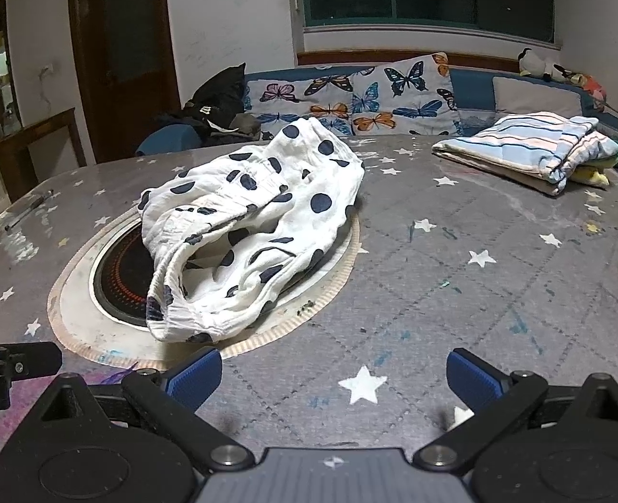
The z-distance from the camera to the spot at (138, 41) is 195 cm.
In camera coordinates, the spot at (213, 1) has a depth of 173 cm.
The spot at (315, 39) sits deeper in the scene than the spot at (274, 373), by 207 cm.
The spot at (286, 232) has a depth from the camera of 31 cm.
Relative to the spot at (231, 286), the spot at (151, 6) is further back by 155 cm.
